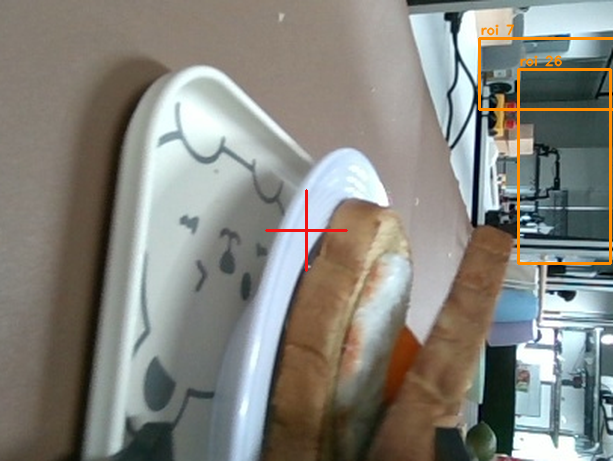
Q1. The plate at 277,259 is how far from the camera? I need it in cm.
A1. 16.4

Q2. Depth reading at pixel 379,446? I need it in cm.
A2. 16.4

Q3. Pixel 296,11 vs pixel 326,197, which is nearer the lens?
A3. pixel 326,197

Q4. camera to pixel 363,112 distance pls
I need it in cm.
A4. 40.4

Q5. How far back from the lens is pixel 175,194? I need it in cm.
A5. 18.3

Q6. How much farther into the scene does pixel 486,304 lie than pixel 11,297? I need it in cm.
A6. 7.1

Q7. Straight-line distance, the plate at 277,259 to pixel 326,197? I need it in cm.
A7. 3.7

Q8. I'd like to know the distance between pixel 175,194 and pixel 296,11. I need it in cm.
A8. 14.2

